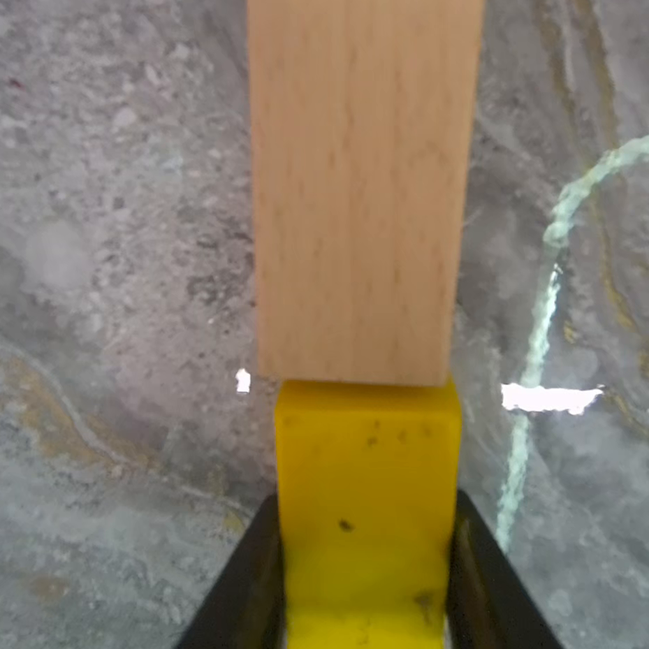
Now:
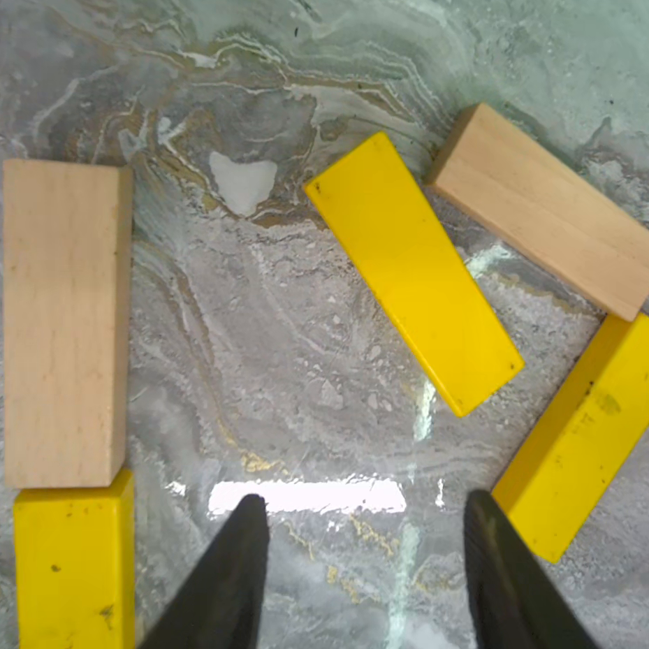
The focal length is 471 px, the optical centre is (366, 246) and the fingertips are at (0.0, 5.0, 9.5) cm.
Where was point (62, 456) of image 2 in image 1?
[363, 325]
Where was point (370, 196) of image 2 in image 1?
out of view
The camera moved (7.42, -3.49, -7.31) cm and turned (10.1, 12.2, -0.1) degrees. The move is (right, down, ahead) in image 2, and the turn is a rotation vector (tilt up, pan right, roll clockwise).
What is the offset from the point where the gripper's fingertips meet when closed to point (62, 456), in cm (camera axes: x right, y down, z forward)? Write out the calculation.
Match in image 1: (363, 325)
Lens distortion: small
Corrected for the turn = (363, 325) rotated by (-10.1, -12.2, 0.1) degrees = (258, 417)
Parallax in x = 258 − 62 = 196 px
Pixels from centre = 258 − 366 = -108 px
Depth = (focal length × move right − pixels from centre × move ahead) ÷ parallax = (471 × 7.42 − (-108) × (-7.31)) ÷ 196 = (3494.82 − 789.48) ÷ 196 = 2705.34 ÷ 196 = 13.8 cm
Right of the camera ≈ -9.0 cm
Down from the camera ≈ 5.8 cm
Offset = (right, down, depth) − fingertips = (-9.0, 5.8, 13.8) − (0.0, 5.0, 9.5) = (-9.0, 0.8, 4.3) cm
If I closed now, would that point be between the fingertips? no
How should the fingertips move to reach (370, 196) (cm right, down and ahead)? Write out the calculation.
Match in image 1: out of view, so can't triangulate
Depth ≈ 14.5 cm
Right of the camera = (x − centre x) × depth ÷ focal length = (370 − 366) × 14.5 ÷ 471 = 0.1 cm
Down from the camera = (y − centre y) × depth ÷ focal length = (196 − 246) × 14.5 ÷ 471 = -1.5 cm
Offset = (right, down, depth) − fingertips = (0.1, -1.5, 14.5) − (0.0, 5.0, 9.5) = (0.1, -6.5, 5.0) cm
If I closed now, would that point be between the fingertips? no
